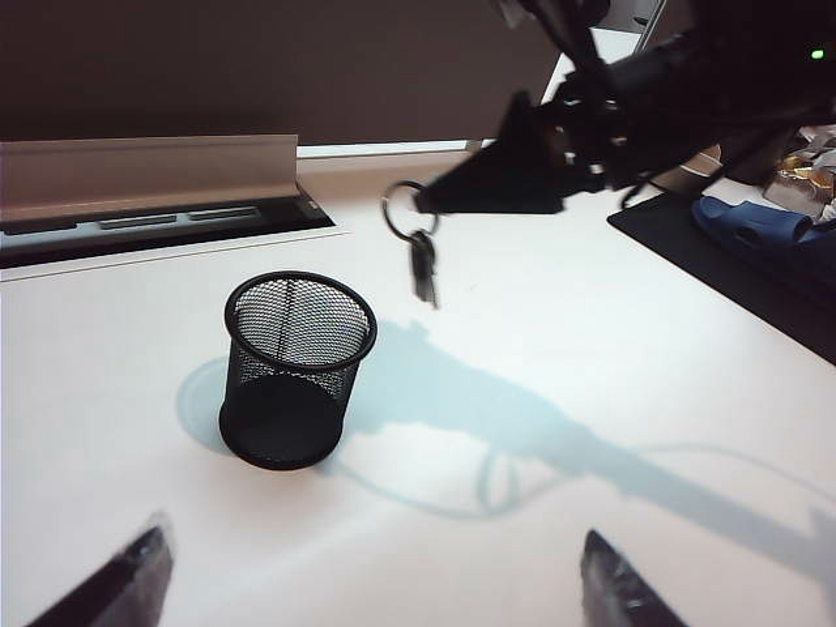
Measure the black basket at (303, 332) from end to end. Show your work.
Actual size ~ 12.8 cm
Opposite edges: (293, 467), (302, 272)
Size in pixels = sqrt((302 - 293)**2 + (467 - 272)**2) = 195 px
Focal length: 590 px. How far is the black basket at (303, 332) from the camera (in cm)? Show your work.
Depth = focal length * actual size / size in pixels = 590 * 12.8 / 195 = 38.7 cm
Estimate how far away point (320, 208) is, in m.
0.66
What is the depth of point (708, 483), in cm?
48.1
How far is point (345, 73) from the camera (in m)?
0.67
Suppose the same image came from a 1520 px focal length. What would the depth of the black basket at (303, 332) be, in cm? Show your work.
Depth = focal length * actual size / size in pixels = 1520 * 12.8 / 195 = 99.8 cm
